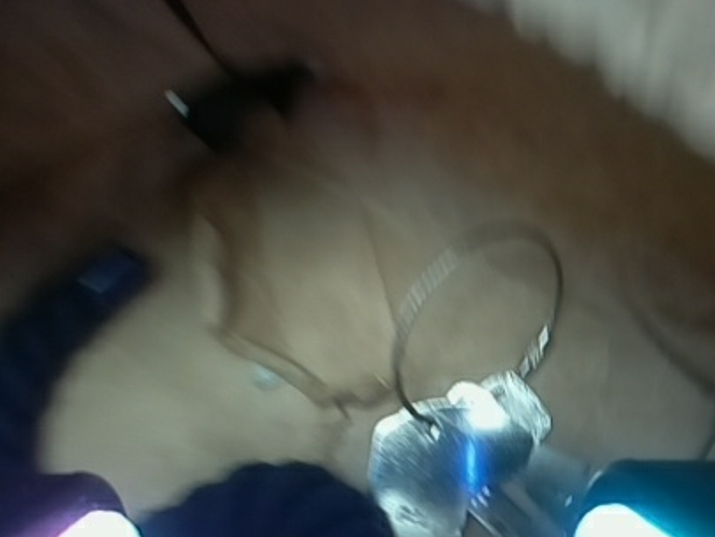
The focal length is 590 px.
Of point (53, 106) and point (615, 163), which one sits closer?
point (53, 106)

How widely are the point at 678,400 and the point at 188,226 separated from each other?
13.7cm

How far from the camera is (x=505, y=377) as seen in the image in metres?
0.148

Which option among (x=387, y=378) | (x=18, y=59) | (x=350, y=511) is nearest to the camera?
(x=18, y=59)

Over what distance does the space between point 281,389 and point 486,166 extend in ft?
0.257

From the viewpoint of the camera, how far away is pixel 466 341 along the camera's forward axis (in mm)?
152

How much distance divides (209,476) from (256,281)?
5.1cm

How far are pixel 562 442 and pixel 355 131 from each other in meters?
0.096

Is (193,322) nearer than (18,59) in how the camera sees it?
No

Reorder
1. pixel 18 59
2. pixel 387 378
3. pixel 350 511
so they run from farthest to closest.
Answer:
pixel 387 378
pixel 350 511
pixel 18 59

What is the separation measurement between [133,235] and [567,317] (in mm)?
119

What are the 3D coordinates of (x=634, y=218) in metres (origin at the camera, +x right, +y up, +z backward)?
(0.067, 0.012, -0.141)

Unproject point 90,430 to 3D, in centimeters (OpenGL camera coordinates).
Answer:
(-6.6, -4.0, -13.9)

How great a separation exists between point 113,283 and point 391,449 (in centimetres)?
8.0

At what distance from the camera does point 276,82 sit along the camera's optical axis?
152 millimetres

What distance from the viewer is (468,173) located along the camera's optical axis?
0.157 metres

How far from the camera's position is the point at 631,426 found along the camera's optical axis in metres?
0.144

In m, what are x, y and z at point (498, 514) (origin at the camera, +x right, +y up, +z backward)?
(0.034, -0.058, -0.134)

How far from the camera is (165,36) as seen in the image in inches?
3.82

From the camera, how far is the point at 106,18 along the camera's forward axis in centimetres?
8.6

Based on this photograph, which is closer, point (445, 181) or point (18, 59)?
point (18, 59)

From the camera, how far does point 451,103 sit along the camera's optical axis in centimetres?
15.0

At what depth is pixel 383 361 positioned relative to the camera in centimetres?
14.9
